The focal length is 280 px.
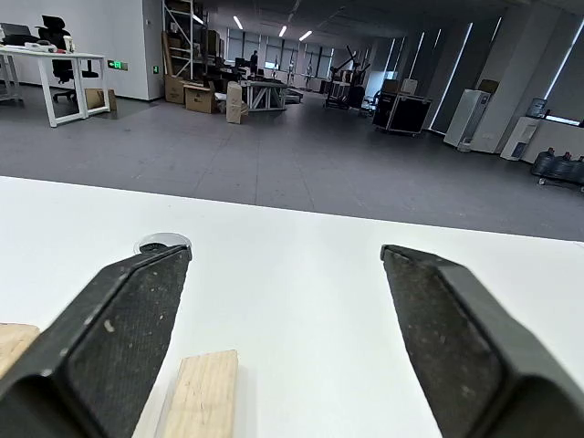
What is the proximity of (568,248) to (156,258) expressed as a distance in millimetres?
682

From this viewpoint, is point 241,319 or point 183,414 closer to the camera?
point 183,414

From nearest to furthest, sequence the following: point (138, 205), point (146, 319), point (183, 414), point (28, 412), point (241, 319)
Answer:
point (28, 412), point (146, 319), point (183, 414), point (241, 319), point (138, 205)

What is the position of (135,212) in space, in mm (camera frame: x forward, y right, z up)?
(371, -203, 33)

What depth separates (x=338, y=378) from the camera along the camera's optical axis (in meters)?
0.213

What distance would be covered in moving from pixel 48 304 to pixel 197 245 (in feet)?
0.471

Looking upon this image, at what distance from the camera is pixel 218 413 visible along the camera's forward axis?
6.20 inches

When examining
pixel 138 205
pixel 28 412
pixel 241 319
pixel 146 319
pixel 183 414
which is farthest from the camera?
pixel 138 205

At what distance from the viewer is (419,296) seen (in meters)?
0.075

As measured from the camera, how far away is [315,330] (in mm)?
249

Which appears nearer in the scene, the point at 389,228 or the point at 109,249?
the point at 109,249

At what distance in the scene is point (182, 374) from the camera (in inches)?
6.90

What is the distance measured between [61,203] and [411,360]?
439mm

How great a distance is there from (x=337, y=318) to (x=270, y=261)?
0.102 m

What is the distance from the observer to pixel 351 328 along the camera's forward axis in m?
0.257

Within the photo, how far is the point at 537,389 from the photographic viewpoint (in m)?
0.045

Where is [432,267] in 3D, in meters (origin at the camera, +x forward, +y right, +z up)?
(0.071, 0.037, -0.008)

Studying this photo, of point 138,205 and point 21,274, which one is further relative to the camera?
point 138,205

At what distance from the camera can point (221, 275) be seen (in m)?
0.292

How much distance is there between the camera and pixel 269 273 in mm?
307

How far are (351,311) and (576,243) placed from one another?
1.789 ft

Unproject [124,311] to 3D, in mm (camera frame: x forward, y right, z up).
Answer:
(64, -37, -17)
